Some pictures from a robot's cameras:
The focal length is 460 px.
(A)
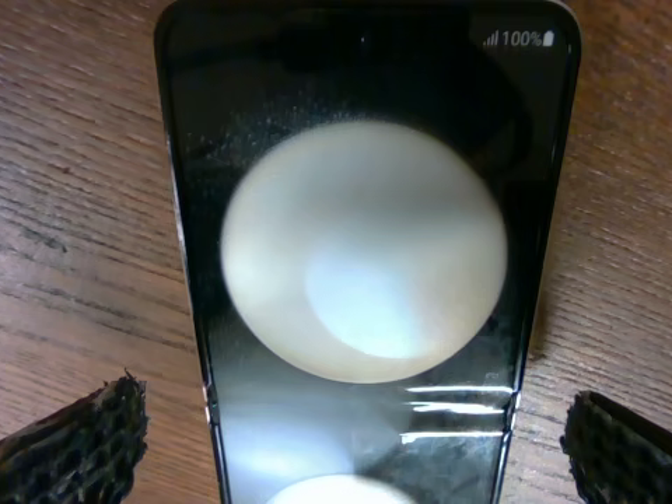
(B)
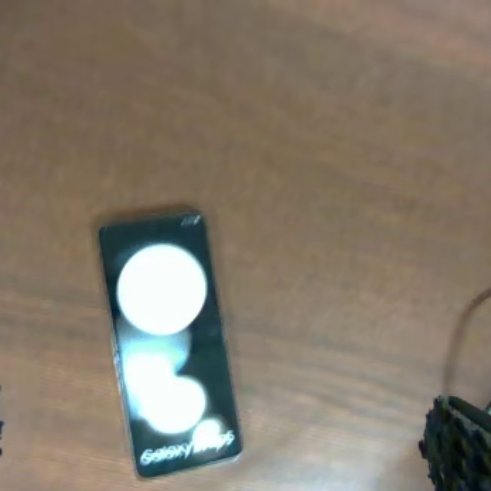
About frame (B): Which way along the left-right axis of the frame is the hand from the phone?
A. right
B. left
A. right
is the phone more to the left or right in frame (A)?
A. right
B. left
A. right
